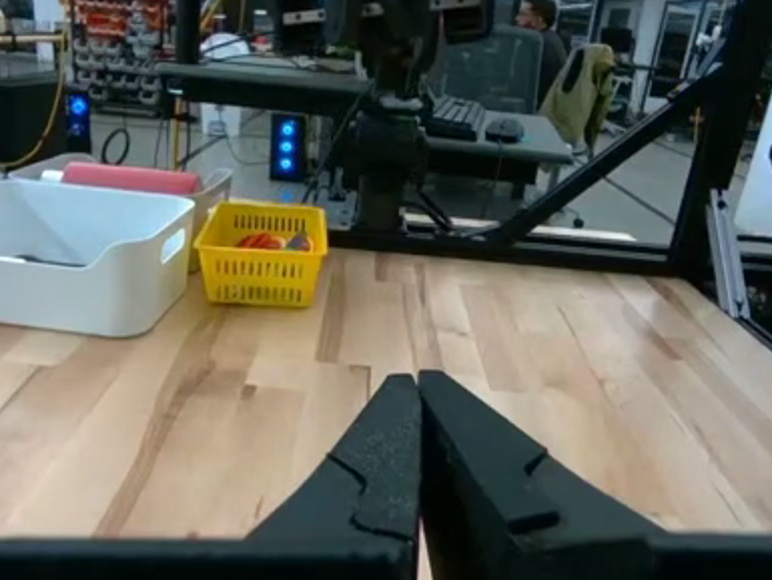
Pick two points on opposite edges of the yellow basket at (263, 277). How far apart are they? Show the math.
True span ≈ 10.6 cm
Edges: (199, 250), (323, 257)
Span in pixels = √((323 − 199)² + (257 − 250)²) = 124 px
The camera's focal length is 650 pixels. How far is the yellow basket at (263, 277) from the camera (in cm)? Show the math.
Distance from the camera = focal length × true span ÷ span in pixels = 650 × 10.6 ÷ 124 = 55.6 cm
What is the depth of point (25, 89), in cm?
352.0
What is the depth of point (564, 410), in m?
0.458
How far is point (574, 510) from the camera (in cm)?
6.2
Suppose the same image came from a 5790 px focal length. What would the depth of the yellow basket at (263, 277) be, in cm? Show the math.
Distance from the camera = focal length × true span ÷ span in pixels = 5790 × 10.6 ÷ 124 = 495.0 cm
